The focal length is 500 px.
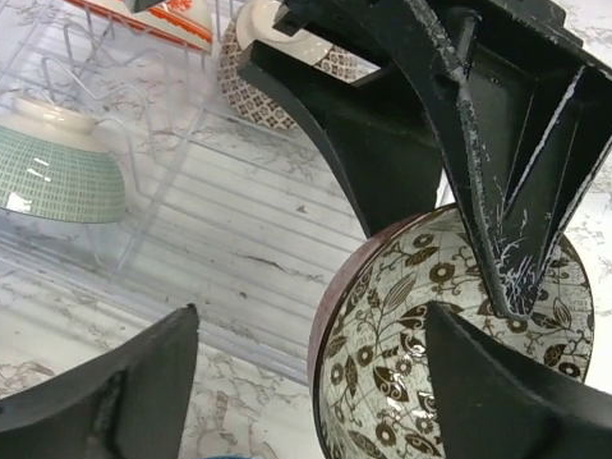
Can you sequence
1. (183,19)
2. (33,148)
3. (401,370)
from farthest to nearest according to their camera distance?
(183,19) > (33,148) > (401,370)

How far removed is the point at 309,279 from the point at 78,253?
0.604 feet

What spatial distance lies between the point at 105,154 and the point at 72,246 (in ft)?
0.349

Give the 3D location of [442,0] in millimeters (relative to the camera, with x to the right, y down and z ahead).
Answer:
(37, -62, 138)

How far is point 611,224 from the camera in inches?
16.24

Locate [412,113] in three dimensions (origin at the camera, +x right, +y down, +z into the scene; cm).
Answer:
(4.7, -5.1, 22.4)

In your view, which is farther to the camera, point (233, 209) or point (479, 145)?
point (233, 209)

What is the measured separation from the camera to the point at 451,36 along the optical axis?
0.452ft

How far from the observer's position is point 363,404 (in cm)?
18.5

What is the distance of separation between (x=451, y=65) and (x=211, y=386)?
0.302 m

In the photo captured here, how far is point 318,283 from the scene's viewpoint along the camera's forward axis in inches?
15.45

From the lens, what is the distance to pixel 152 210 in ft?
1.346

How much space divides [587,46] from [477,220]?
1.367ft

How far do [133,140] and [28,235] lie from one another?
0.114 m

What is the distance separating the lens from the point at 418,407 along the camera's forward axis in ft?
0.627

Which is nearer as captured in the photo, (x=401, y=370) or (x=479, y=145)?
(x=479, y=145)

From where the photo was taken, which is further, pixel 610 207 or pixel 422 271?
pixel 610 207

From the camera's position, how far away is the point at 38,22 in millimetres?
468

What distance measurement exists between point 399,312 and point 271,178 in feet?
0.809

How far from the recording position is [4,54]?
1.500ft

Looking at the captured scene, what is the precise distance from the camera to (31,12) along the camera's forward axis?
472 mm

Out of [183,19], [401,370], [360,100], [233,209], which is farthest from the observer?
[233,209]

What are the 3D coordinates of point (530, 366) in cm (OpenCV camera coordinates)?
(4.4, 2.7, 9.6)
